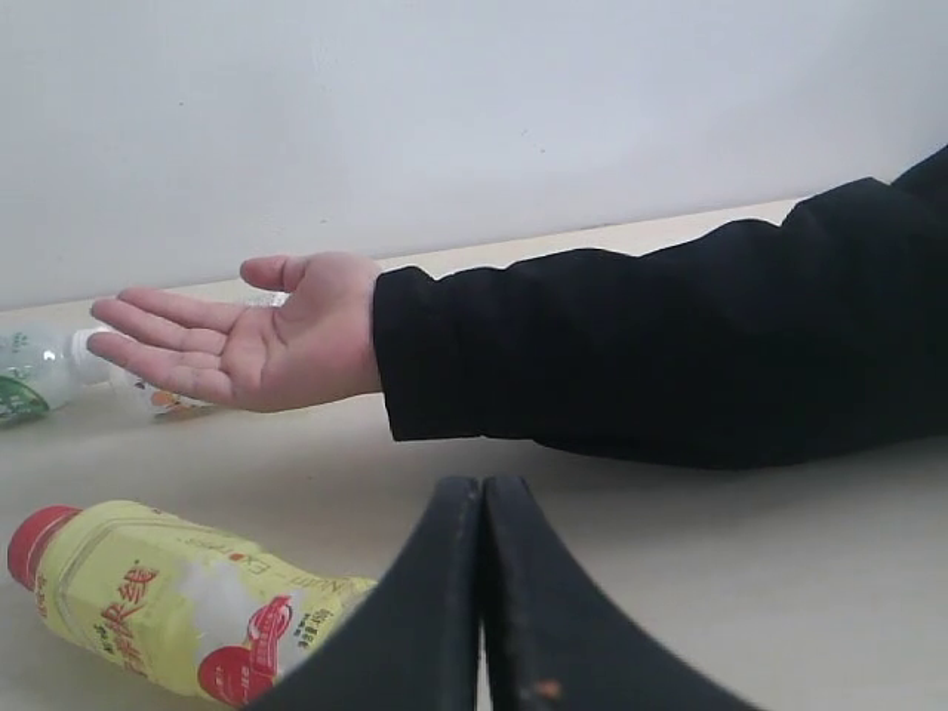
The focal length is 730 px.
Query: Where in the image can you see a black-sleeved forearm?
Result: (665, 339)
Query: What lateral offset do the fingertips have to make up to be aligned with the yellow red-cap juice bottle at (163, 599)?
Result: 4.7 inches to the left.
